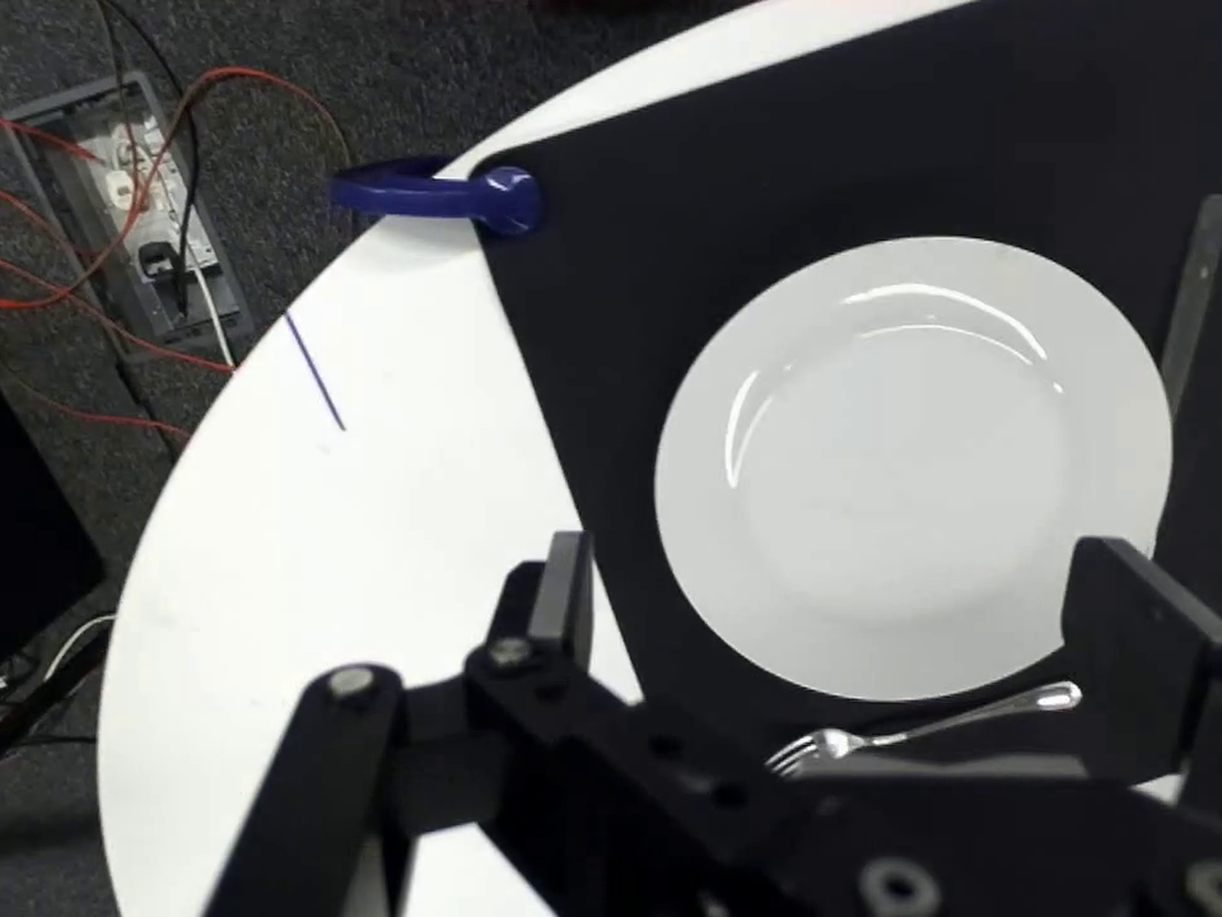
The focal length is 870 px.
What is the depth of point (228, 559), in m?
0.488
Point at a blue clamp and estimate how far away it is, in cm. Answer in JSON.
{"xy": [388, 189], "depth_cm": 37.2}
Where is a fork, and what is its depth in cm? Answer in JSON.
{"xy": [829, 743], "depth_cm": 50.7}
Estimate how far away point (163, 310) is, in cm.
120.8
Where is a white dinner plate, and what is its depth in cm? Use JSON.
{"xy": [919, 424], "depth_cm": 42.7}
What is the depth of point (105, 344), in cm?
122.7
